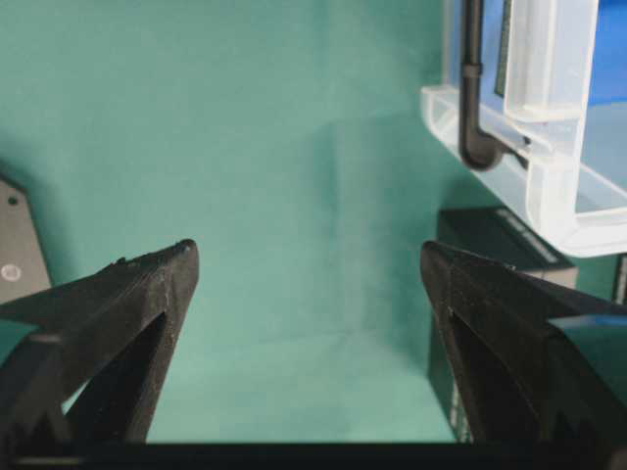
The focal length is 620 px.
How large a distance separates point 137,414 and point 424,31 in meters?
0.301

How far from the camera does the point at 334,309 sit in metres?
0.437

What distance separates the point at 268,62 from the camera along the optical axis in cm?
35.7

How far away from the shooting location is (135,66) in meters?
0.346

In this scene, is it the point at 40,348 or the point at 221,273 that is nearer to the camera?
the point at 40,348

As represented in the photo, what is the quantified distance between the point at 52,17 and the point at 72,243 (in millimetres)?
134

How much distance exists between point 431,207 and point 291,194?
0.096m

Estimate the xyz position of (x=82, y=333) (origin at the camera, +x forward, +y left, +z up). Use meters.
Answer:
(0.101, 0.036, -0.017)

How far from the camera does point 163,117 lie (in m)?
0.360

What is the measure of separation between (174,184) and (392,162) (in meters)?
0.137

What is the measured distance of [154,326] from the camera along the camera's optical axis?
142 mm

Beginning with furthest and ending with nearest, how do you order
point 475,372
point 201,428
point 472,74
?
1. point 201,428
2. point 472,74
3. point 475,372

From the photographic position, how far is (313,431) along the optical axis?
1.586ft

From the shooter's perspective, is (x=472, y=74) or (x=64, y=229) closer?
(x=472, y=74)

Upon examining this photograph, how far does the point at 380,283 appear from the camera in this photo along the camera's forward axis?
43.4cm

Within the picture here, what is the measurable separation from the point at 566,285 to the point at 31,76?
318 millimetres

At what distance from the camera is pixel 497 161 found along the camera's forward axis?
11.24 inches

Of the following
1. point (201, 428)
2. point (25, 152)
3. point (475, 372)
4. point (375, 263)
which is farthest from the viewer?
point (201, 428)

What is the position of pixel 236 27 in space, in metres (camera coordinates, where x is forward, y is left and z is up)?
(0.346, 0.037, 0.112)

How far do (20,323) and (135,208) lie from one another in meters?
0.289

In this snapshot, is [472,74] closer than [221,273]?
Yes

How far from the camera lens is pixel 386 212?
0.411 meters

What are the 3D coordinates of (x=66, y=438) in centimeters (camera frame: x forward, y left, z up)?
(9.7, 3.7, -3.3)
